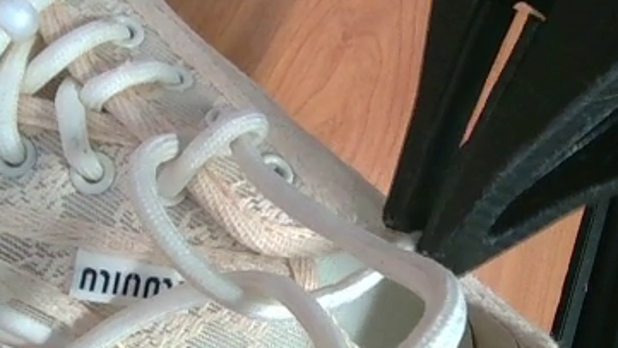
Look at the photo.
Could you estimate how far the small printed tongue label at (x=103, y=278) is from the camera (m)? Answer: 0.139 m.
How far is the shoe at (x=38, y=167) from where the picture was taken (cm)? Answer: 14.0 cm.
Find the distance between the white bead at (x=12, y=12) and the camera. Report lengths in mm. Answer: 135 mm.
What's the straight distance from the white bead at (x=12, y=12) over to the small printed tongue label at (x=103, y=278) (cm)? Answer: 5.7 cm.
